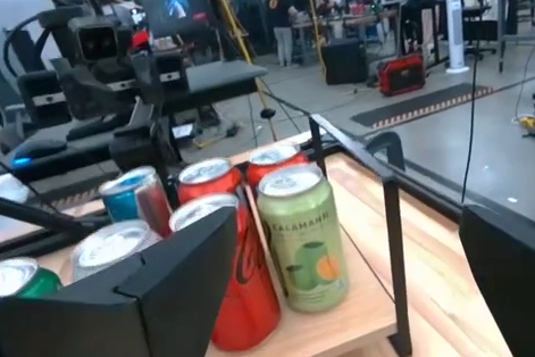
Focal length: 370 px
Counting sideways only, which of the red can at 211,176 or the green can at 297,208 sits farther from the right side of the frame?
the red can

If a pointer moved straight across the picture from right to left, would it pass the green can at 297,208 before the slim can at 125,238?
yes

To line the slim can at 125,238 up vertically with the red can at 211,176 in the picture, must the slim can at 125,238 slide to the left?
no

